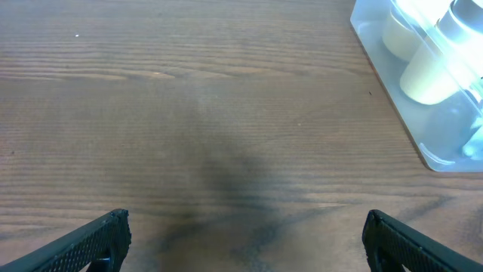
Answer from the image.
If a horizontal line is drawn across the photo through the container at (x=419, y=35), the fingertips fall below it.
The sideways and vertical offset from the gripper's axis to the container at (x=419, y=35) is 7.4 inches right and 2.2 inches up.
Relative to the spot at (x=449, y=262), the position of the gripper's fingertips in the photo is higher.
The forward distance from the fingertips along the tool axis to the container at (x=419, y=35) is 8.2 inches.
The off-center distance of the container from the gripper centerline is 7.4 inches right.
